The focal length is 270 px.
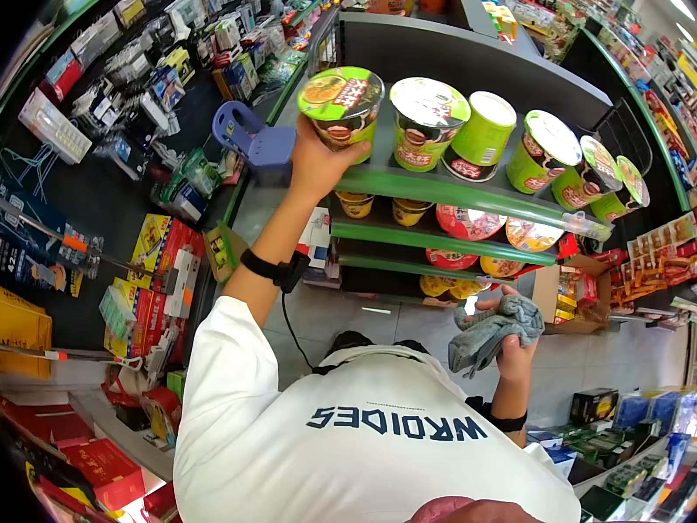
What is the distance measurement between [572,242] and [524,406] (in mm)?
543

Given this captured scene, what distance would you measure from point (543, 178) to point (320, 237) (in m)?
0.853

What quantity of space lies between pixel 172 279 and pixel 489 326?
1.376 metres

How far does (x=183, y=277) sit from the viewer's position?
122.5 cm

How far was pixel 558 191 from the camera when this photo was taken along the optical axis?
1.319ft

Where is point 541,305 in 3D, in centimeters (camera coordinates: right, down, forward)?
(93.5, 22.2, 104.7)

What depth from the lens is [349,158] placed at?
365 millimetres

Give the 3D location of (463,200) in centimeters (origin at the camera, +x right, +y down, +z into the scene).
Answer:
(22.8, -12.1, 49.1)

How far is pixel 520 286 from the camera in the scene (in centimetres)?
142.1

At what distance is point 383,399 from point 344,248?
2.197ft

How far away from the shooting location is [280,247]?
1.213 ft

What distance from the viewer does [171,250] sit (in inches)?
46.82

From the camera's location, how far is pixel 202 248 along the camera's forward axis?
1.415 meters

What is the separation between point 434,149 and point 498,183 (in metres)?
0.177

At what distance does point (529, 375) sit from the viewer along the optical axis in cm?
31.6

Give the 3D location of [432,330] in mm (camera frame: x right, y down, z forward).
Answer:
(450, 380, 1377)

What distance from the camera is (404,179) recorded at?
0.469 meters

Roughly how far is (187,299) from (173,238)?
1.086 ft
